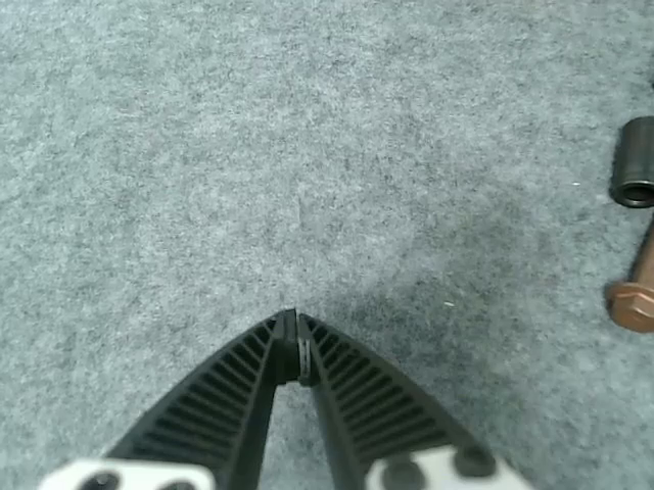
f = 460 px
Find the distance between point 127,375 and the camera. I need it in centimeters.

Roughly 17.4 cm from the viewpoint.

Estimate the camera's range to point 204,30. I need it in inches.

Depth: 9.9 in.

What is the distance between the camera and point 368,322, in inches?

About 7.0 in from the camera.

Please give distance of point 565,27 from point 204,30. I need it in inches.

My estimate is 7.4 in.

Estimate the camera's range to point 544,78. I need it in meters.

It's roughly 0.221 m from the lens.

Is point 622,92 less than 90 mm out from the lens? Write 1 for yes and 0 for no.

0

